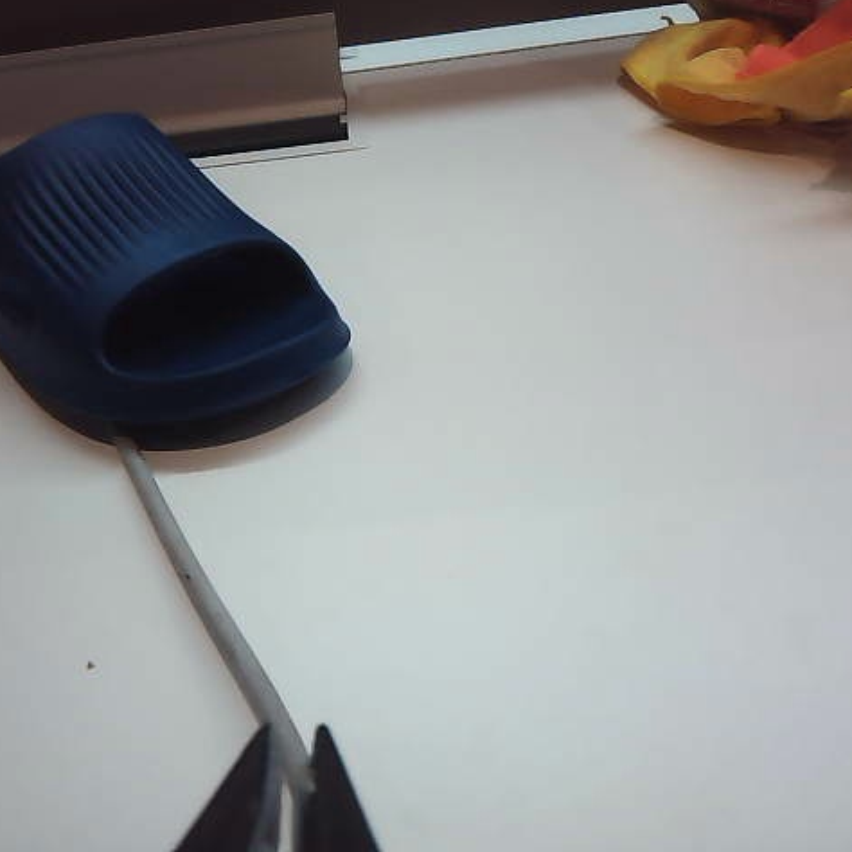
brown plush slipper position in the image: not in this picture
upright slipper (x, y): (137, 266)
